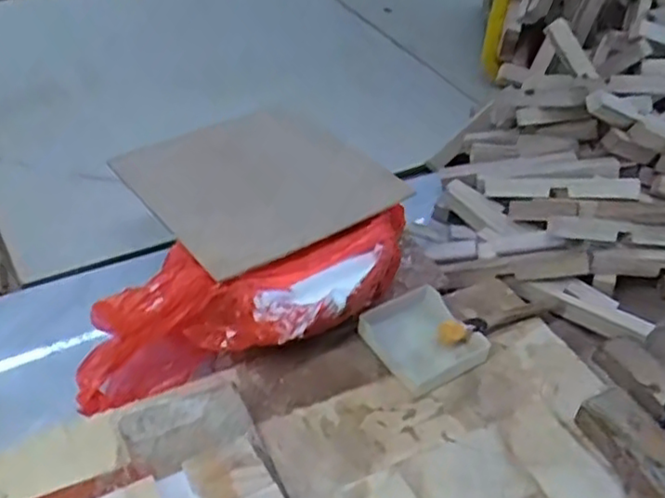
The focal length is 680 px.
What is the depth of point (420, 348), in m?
0.50
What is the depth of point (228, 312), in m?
0.44
